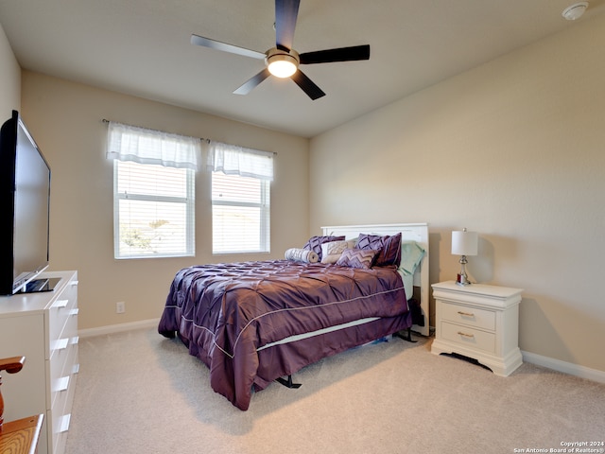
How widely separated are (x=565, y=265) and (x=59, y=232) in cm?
478

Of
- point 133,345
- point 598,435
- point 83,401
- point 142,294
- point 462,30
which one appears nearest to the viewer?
point 598,435

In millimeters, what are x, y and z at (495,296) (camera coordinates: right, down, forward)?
(1552, 558, 2336)

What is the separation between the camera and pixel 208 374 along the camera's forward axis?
233 cm

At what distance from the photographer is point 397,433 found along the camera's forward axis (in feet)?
5.33

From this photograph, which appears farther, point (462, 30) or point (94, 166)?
point (94, 166)

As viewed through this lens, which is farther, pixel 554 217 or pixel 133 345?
pixel 133 345

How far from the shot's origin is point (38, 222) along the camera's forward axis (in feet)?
6.37

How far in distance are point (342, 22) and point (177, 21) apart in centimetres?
130

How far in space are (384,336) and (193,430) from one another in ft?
5.95

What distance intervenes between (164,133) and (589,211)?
4.31 m

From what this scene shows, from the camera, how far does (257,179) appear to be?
4.54m

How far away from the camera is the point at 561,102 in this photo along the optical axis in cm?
240

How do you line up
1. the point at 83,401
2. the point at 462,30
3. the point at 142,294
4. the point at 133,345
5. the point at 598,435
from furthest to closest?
the point at 142,294 → the point at 133,345 → the point at 462,30 → the point at 83,401 → the point at 598,435

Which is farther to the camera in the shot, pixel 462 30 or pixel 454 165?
pixel 454 165

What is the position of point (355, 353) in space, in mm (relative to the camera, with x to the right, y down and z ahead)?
(498, 1176, 2711)

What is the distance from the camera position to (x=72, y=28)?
92.7 inches

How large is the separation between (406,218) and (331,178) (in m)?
1.55

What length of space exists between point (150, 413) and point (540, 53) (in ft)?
13.3

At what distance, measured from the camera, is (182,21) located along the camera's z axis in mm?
2287

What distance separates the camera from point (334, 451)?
4.90 ft

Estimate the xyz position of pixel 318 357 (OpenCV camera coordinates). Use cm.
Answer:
(12, 101, 226)

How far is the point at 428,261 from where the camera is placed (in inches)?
126
